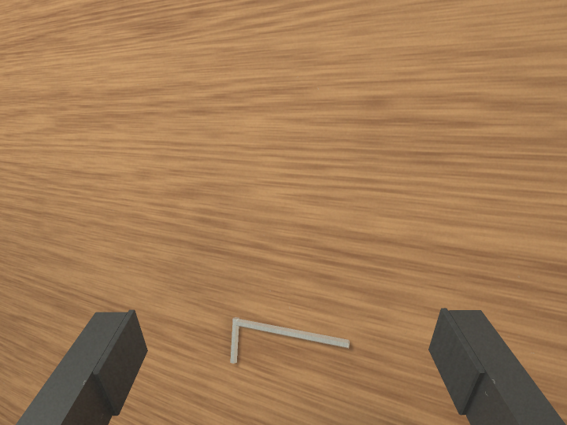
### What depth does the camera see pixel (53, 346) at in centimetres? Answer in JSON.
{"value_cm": 30.6}

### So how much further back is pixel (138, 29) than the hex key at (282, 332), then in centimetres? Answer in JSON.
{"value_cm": 7.1}

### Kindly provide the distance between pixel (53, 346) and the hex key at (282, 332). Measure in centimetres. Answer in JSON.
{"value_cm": 24.7}

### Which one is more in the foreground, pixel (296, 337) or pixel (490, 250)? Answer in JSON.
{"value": "pixel (490, 250)"}

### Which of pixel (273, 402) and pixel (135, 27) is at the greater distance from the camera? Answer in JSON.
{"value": "pixel (135, 27)"}

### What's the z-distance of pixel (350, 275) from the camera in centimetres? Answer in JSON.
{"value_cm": 20.2}

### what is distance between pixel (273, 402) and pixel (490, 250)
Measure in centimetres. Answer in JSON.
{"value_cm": 17.1}

